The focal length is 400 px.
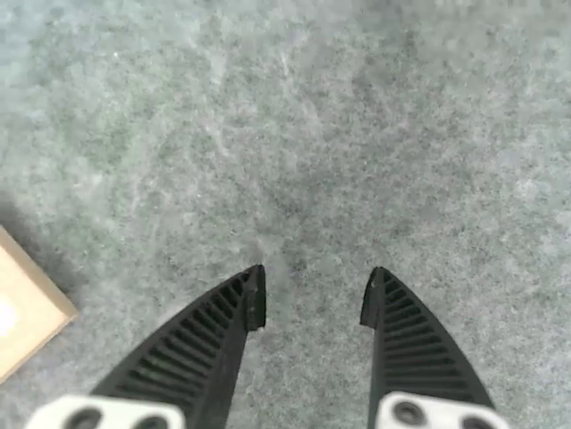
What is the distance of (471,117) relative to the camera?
0.149 m

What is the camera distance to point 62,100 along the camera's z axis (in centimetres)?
14.1

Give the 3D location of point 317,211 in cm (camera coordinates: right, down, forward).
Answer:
(1.3, 0.0, 14.6)

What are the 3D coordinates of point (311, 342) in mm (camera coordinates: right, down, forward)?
(11, 48, 146)

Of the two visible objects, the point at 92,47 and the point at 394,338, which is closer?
the point at 394,338

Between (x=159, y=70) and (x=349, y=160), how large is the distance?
7.4 centimetres

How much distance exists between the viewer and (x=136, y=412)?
7.2 centimetres

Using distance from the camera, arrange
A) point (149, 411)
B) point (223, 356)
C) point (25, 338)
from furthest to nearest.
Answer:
1. point (25, 338)
2. point (223, 356)
3. point (149, 411)

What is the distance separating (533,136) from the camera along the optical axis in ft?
0.495

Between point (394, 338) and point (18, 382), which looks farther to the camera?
point (18, 382)

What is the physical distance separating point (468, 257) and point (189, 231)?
0.335ft

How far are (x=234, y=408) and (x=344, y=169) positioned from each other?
0.094 m

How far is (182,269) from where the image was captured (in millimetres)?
143

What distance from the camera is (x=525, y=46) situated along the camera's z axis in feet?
0.491

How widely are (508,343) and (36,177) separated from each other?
179 millimetres

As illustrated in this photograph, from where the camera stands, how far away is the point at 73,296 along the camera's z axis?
0.465 ft

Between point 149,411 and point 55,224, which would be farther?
point 55,224

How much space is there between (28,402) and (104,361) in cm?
3.0

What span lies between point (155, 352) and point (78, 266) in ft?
0.223

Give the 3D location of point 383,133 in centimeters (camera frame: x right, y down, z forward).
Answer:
(3.7, -2.8, 14.7)

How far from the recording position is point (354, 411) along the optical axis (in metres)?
0.148

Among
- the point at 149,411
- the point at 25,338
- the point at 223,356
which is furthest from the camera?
the point at 25,338

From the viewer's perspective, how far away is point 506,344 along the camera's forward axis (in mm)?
150
